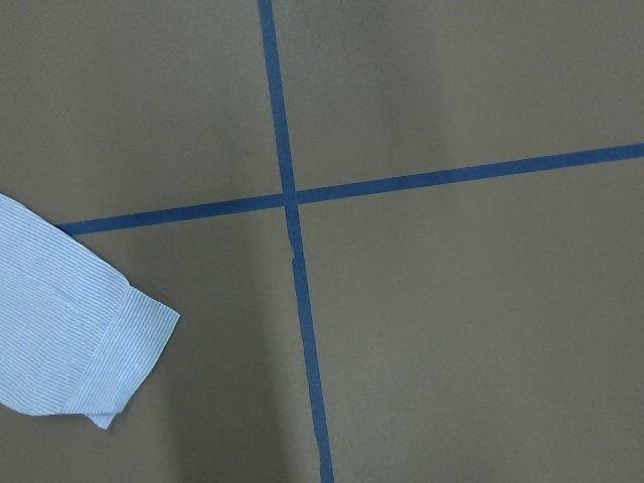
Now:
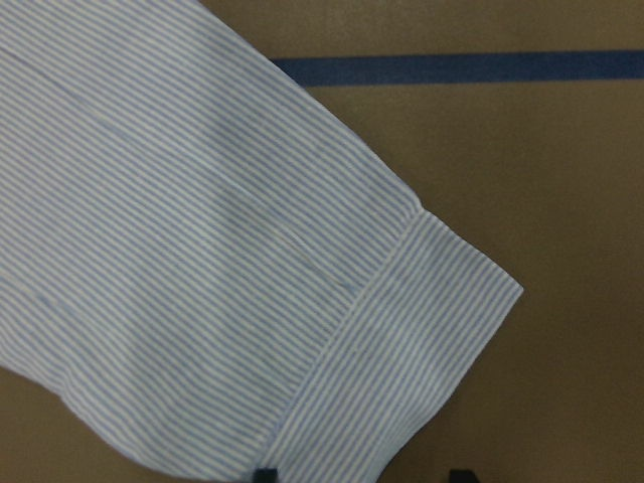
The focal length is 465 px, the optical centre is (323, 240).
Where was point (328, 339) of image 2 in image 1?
[95, 348]
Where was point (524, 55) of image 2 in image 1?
[165, 212]
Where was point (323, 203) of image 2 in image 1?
[87, 289]
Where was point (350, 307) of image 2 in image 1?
[104, 333]
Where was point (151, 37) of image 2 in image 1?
[0, 223]
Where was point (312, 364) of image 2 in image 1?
[89, 360]
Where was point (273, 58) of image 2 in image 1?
[56, 226]
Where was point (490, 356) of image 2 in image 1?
[168, 346]
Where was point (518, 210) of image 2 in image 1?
[172, 281]
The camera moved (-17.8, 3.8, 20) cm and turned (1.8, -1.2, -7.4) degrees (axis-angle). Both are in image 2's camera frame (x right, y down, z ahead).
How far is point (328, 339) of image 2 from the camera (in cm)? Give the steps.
In image 1: (95, 348)
Lens distortion: small
Corrected for the turn = (95, 348) rotated by (-1.8, 1.2, 7.4) degrees = (93, 333)
Shift in x = 93 - 328 = -235 px
Pixels from centre = 93 - 323 = -230 px
Depth = (focal length * move right - pixels from centre * move ahead) / shift = (465 * (-17.8) - (-230) * 20) / (-235) = (-8277 - (-4600)) / (-235) = -3677 / (-235) = 15.6 cm
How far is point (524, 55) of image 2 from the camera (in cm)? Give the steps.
In image 1: (165, 212)
Lens distortion: small
Corrected for the turn = (165, 212) rotated by (-1.8, 1.2, 7.4) degrees = (180, 207)
Shift in x = 180 - 524 = -344 px
Pixels from centre = 180 - 323 = -143 px
Depth = (focal length * move right - pixels from centre * move ahead) / shift = (465 * (-17.8) - (-143) * 20) / (-344) = (-8277 - (-2860)) / (-344) = -5417 / (-344) = 15.7 cm
